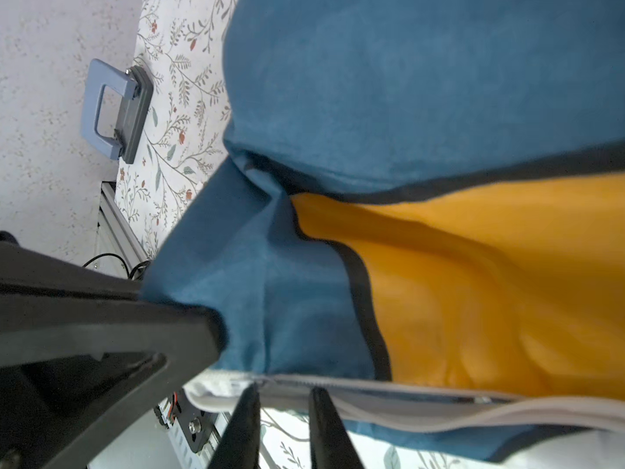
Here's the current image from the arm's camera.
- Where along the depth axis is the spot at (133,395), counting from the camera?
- Approximately 7.6 cm.
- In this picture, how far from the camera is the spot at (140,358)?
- The depth is 8.2 cm.
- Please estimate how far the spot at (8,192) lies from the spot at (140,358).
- Around 49.9 cm.
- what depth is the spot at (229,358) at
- Approximately 8.8 cm.
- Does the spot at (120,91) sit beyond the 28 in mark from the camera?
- No
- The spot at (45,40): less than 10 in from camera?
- No
